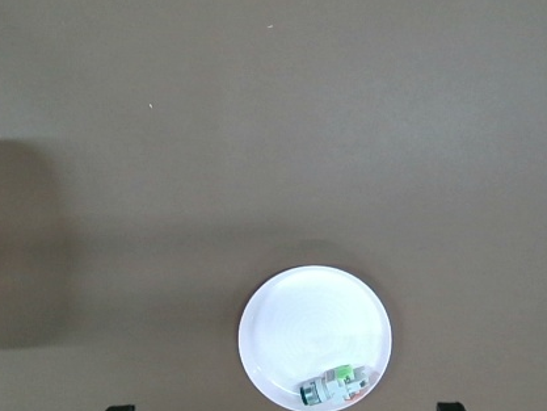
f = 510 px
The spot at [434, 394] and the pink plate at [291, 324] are 200 millimeters apart.
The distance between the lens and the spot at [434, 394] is 607 millimeters.
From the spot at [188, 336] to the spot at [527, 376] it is 425 millimeters.
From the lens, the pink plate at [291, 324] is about 615 millimeters away.
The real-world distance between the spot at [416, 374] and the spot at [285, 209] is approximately 261 millimeters.
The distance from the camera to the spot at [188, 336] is 633 millimeters.
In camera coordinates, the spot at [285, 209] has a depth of 609 millimeters.
